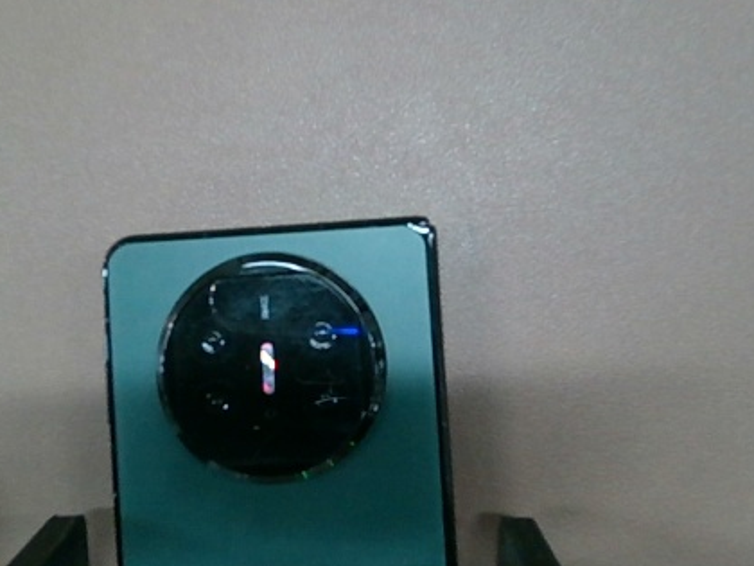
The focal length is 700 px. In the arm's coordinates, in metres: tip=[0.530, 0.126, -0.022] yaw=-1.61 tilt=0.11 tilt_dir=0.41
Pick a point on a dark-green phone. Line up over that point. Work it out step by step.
Dark-green phone: pixel (280, 552)
Going straight down, the gripper lands at: (294, 533)
Offset right in the picture ≈ 0.001 m
Offset up in the picture ≈ 0.005 m, ignoring height (the point only appears below the landing spot because of the viewpoint)
Picture right, in the arm's axes = (cos(yaw), sin(yaw)) = (cos(-1.61), sin(-1.61)) = (-0.039, -0.999)
Picture up, in the arm's axes = (-sin(yaw), cos(yaw)) = (0.999, -0.039)
Move = offset right · picture right + offset up · picture up = 0.001 · (-0.039, -0.999) + 0.005 · (0.999, -0.039) = (0.005, -0.001) m
Goal = tip + move = (0.530, 0.126) + (0.005, -0.001) = (0.535, 0.125) m
Distance to move = √(0.005² + (-0.001)²) = 0.005 m
Already lined up (within 0.02 m)? 0.005 < 0.02, so yes
